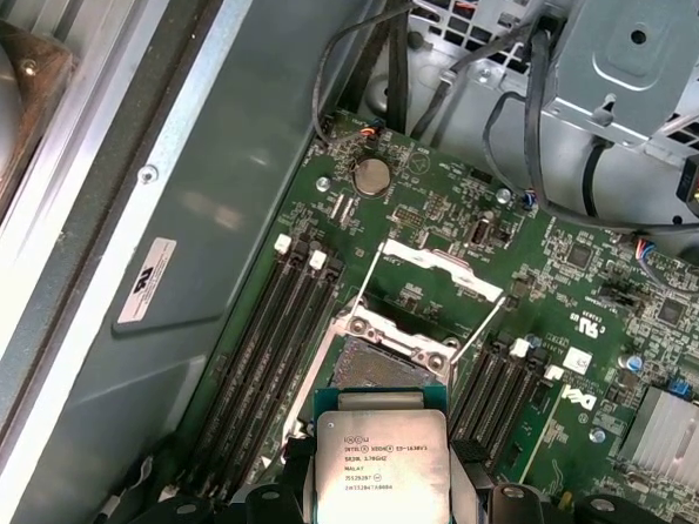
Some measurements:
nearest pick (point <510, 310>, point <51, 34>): point <510, 310>
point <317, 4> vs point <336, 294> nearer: point <317, 4>
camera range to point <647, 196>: 0.270 m
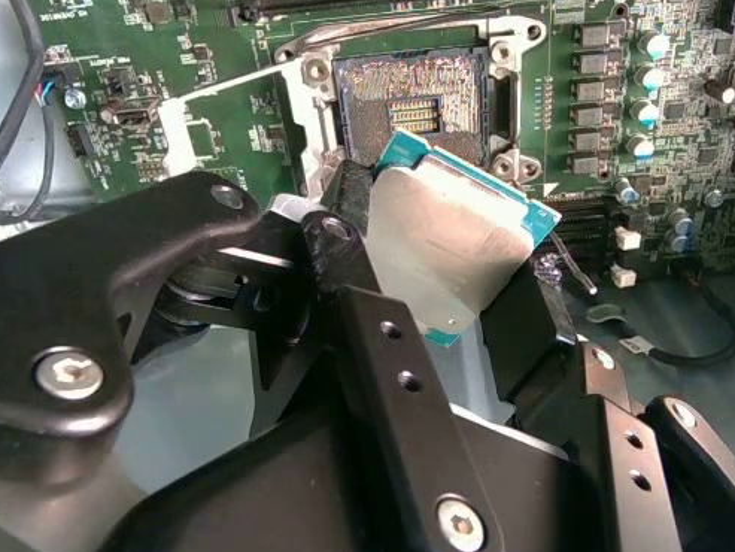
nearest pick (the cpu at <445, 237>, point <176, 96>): the cpu at <445, 237>
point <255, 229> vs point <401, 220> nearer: point <255, 229>
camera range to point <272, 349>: 0.114 m
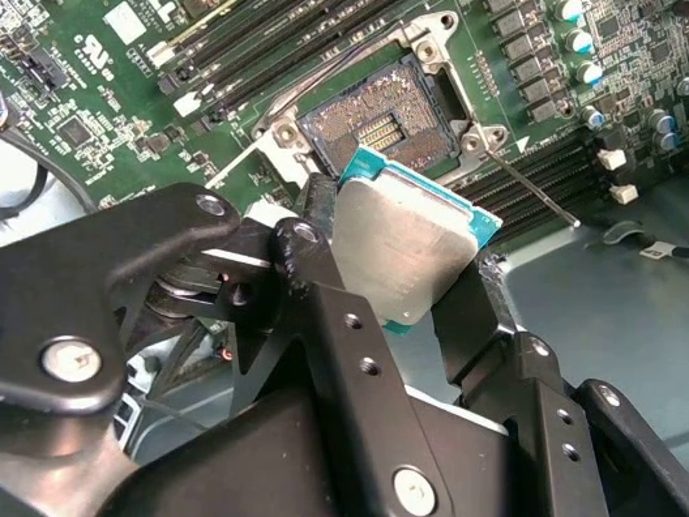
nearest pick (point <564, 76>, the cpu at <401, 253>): the cpu at <401, 253>
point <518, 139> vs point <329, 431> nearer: point <329, 431>
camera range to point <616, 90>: 0.227 m
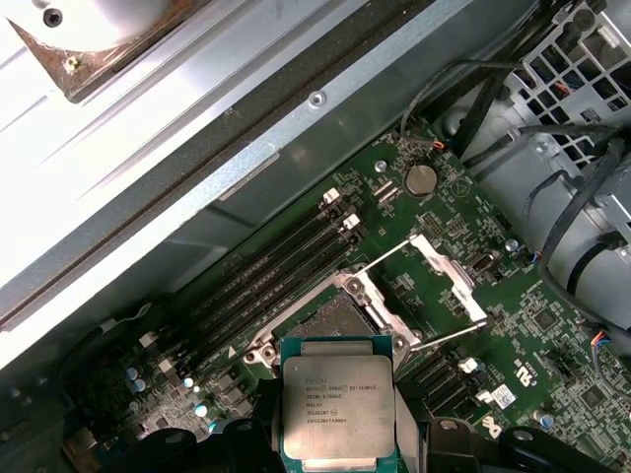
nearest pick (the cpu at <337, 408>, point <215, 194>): point <215, 194>
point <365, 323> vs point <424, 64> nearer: point <424, 64>
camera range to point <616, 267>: 0.266 m
